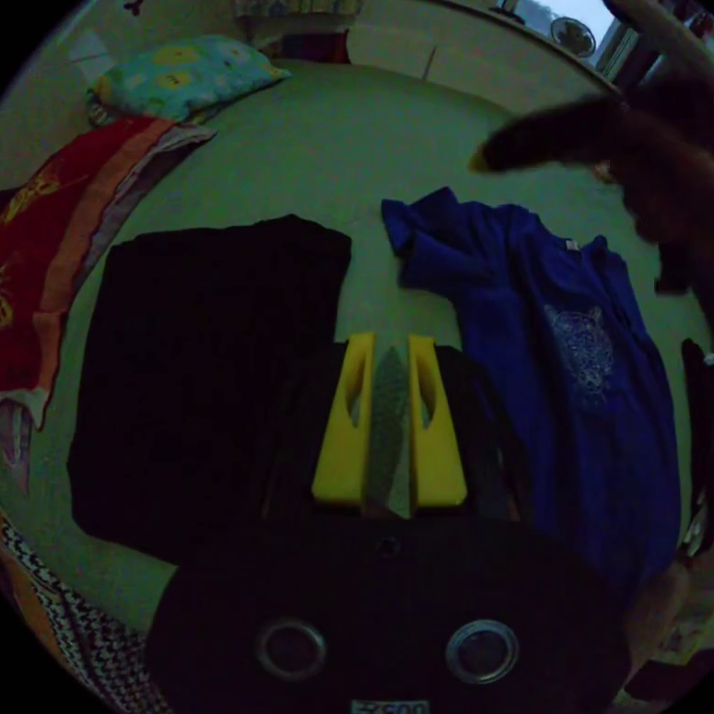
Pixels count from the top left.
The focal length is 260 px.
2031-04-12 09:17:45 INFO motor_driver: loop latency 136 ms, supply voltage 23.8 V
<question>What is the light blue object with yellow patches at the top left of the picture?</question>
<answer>A pillow</answer>
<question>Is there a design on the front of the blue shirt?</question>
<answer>Yes, the blue shirt has a pale design on its front.</answer>
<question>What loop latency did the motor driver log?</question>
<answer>136 ms</answer>
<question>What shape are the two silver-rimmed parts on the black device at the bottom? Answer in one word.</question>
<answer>Round</answer>
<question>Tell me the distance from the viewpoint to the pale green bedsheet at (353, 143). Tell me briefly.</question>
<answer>About 21.3 in from the camera.</answer>
